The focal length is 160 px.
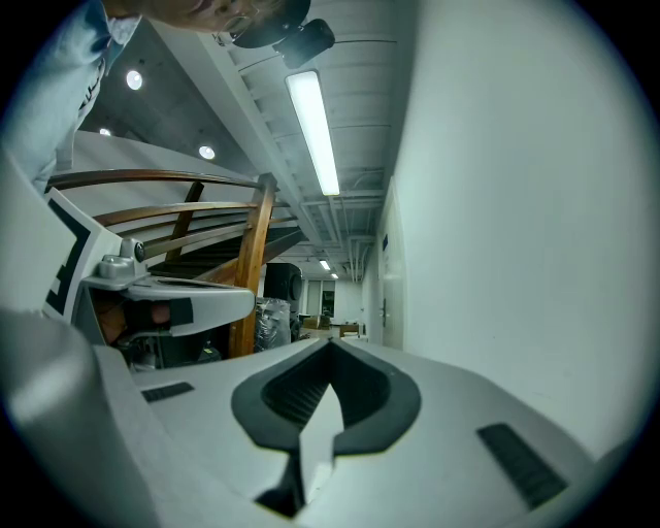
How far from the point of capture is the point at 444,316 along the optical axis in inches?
17.46

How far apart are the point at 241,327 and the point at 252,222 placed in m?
0.813

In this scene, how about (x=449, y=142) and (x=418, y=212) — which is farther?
(x=418, y=212)

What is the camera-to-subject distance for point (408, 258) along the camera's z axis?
770mm

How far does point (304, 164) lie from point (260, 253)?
2.798 feet

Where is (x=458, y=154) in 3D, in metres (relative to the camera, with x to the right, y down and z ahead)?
(0.344, -0.291, 0.302)

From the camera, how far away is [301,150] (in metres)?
1.095

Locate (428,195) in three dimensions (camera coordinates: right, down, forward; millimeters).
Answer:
(368, -251, 511)

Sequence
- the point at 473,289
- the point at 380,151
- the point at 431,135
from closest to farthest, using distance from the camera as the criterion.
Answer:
the point at 473,289, the point at 431,135, the point at 380,151

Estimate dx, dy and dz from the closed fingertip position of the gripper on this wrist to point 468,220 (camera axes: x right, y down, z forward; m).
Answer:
(0.362, -0.160, 0.213)

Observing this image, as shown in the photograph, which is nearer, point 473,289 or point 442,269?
point 473,289

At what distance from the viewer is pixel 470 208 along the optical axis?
307 millimetres

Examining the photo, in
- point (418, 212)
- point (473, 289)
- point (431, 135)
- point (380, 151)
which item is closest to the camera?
point (473, 289)

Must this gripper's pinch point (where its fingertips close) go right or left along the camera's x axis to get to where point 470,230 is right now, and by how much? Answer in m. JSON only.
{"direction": "right", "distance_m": 0.364}

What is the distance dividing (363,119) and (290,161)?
2.239 ft

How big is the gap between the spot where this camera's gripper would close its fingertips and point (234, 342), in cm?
116.3

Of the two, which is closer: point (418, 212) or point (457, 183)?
point (457, 183)

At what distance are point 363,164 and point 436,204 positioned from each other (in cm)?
98.8

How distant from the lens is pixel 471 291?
32.1cm

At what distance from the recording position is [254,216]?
1.195 m

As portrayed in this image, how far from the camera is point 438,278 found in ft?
1.609

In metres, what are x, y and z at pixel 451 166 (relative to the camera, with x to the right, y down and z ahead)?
(0.350, -0.278, 0.347)

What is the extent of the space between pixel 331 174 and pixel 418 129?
2.289 ft

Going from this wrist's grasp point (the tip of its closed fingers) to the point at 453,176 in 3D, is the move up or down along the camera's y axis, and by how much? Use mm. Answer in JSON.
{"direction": "up", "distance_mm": 297}

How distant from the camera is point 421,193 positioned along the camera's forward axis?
0.567m

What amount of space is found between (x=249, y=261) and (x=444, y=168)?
4.048 feet

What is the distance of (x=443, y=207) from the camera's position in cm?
42.6
